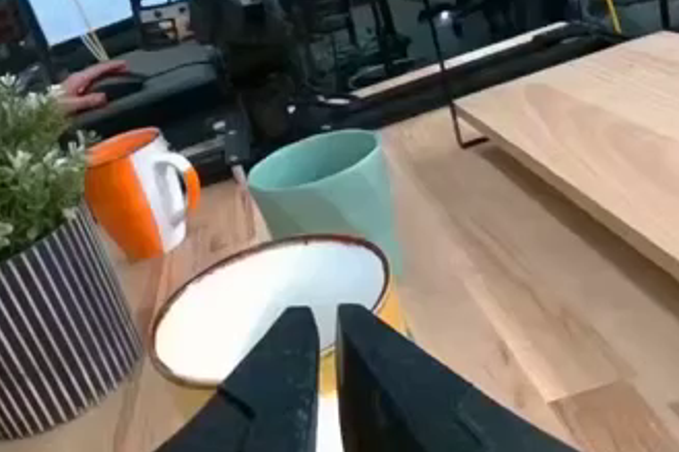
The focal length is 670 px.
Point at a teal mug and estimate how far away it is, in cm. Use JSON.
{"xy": [320, 186], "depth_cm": 38.8}
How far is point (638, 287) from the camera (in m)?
0.367
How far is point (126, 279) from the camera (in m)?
0.602
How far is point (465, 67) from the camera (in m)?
0.804
